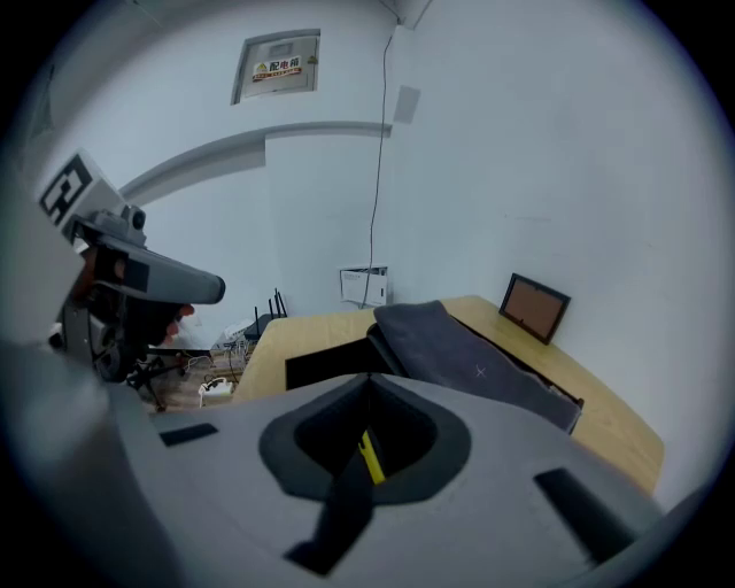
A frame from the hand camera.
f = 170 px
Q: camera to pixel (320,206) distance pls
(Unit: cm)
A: ~83.7 cm
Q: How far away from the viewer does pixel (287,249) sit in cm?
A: ~88.8 cm
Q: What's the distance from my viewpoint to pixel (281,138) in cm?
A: ~66.1 cm
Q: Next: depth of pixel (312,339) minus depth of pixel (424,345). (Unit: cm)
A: ~14.1 cm
